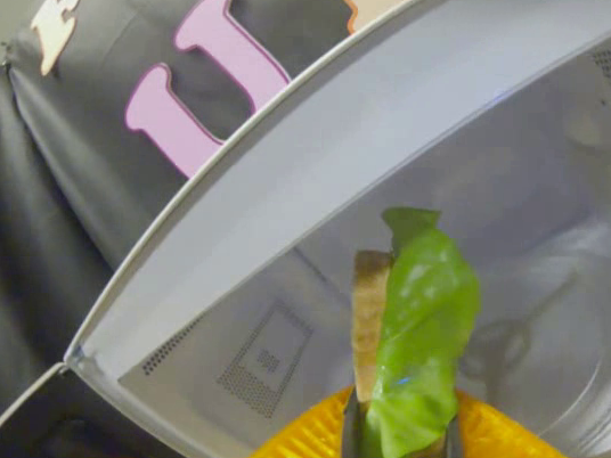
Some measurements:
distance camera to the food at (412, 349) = 106 millimeters
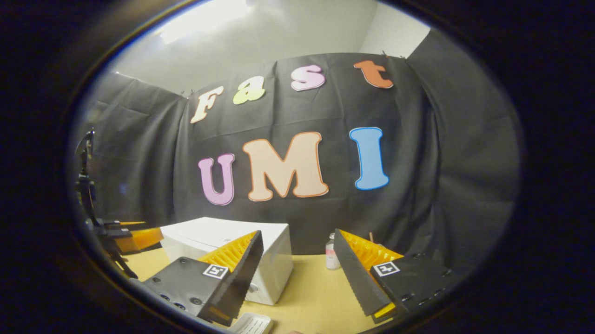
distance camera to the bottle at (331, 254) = 454 millimeters
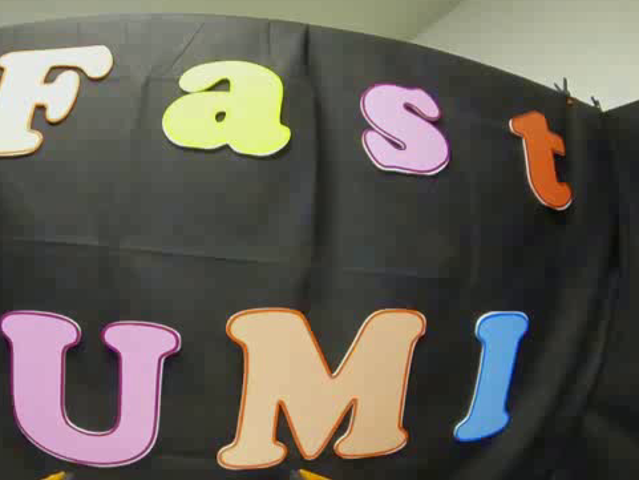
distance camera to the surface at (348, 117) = 749 millimeters
